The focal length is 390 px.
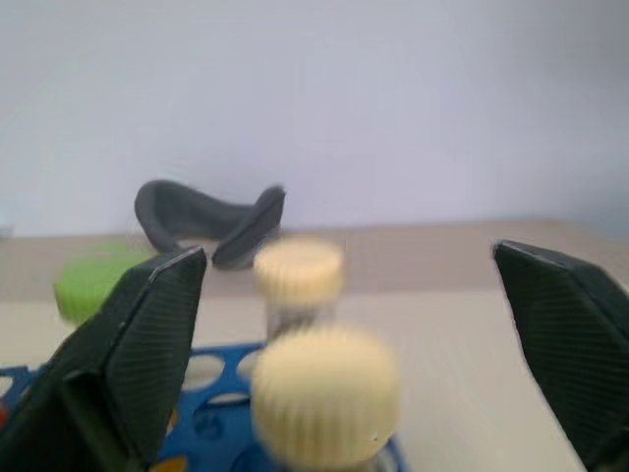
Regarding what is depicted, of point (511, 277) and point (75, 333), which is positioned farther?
point (511, 277)

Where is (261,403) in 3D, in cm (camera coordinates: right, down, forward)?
(-1.1, 4.0, 9.2)

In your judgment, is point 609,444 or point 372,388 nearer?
point 609,444

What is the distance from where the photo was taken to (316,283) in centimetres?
14.2

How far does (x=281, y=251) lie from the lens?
0.162 m

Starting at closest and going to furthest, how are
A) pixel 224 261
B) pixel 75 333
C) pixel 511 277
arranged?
pixel 75 333 < pixel 511 277 < pixel 224 261

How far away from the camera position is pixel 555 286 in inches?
2.89

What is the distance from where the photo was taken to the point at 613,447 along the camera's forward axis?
0.205ft

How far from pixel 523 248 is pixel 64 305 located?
14.4cm

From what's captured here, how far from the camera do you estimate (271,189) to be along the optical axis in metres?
0.493

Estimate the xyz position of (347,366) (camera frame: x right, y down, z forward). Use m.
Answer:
(0.010, 0.033, 0.097)

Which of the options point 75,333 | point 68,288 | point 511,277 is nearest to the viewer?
point 75,333

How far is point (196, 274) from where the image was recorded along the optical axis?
0.090 meters

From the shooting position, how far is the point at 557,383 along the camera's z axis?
2.84 inches

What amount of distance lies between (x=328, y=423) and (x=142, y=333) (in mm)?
48

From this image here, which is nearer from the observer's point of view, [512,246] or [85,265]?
[512,246]

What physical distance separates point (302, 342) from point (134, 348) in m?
0.051

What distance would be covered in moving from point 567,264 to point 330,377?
0.057 meters

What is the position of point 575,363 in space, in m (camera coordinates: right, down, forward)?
(0.047, 0.022, 0.067)

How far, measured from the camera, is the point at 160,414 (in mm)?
69

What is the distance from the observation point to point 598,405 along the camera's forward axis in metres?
0.063

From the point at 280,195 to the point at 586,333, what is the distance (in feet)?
1.424
